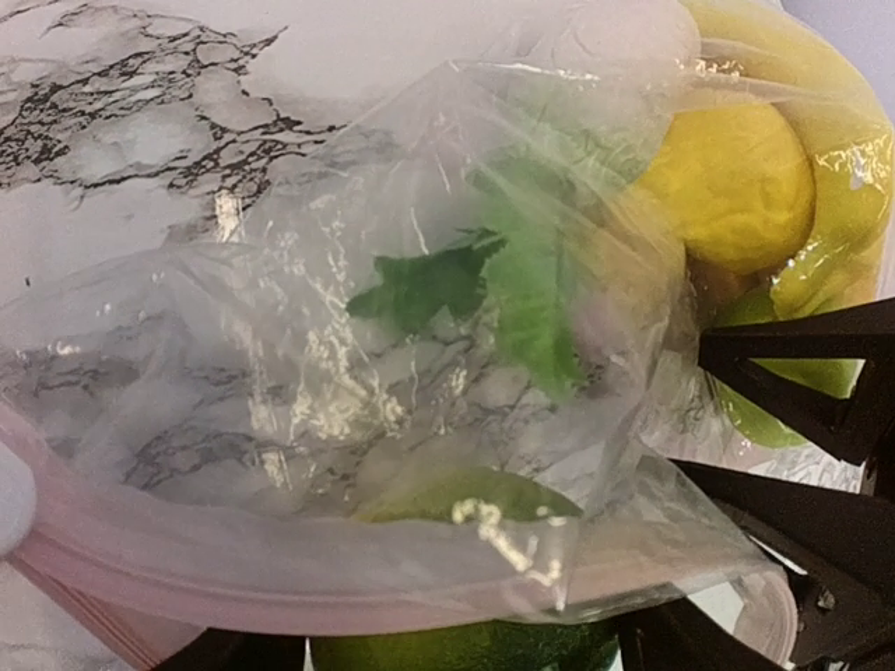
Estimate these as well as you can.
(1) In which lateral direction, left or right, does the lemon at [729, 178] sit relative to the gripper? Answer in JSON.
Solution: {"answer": "right"}
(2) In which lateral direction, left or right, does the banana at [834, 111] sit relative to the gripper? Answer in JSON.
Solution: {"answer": "right"}
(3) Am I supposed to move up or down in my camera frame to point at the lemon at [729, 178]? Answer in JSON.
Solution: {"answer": "up"}
